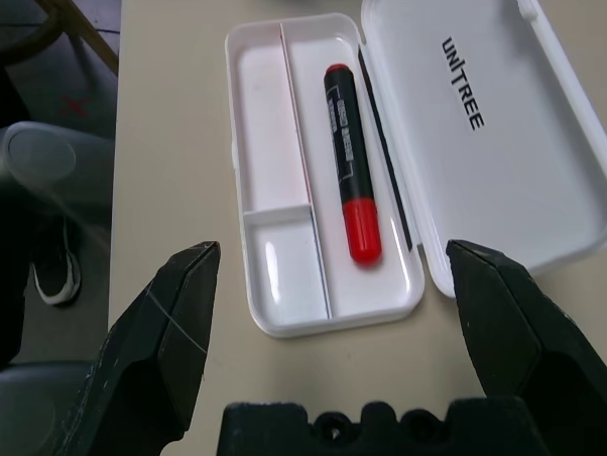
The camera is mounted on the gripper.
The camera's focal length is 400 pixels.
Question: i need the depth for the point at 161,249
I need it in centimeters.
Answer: ~21.3 centimetres

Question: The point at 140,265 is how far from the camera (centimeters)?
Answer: ~21.0 centimetres

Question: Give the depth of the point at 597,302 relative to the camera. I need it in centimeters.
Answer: ~19.9 centimetres

